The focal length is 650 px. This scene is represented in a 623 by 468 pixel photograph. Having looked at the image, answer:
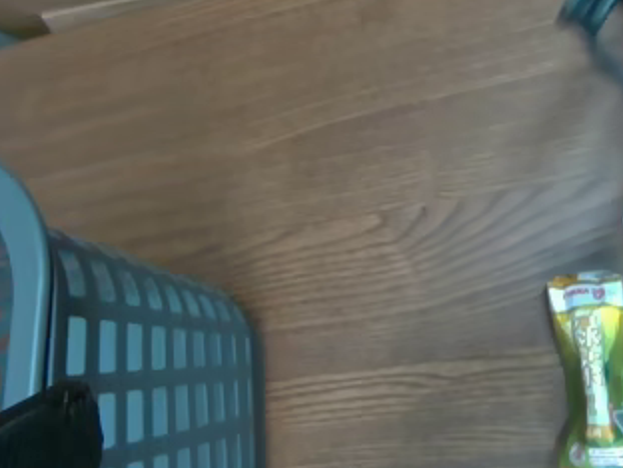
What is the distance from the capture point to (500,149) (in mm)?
500

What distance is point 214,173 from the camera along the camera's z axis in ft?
1.998

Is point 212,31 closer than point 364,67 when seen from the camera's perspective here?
No

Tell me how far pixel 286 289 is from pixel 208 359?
0.117 meters

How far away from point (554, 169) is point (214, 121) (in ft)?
1.027

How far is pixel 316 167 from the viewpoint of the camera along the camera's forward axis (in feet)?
1.858

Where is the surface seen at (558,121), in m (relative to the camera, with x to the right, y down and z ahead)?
(0.193, -0.088, 0.483)

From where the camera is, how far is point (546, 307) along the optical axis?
0.466 metres

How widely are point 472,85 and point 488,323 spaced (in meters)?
0.194

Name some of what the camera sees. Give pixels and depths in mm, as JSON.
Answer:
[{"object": "green sachet", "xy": [598, 383], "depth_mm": 389}]

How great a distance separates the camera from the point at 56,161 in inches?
27.11

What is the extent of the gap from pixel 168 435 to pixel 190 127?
317 millimetres

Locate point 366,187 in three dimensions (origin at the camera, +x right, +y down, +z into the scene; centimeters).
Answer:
(4.7, -3.9, 54.3)

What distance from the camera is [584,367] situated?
0.399m

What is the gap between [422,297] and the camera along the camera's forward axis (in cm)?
50.8

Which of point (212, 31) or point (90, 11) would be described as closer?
point (212, 31)

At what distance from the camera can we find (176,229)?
61.6 centimetres

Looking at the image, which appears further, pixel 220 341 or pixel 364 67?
pixel 364 67
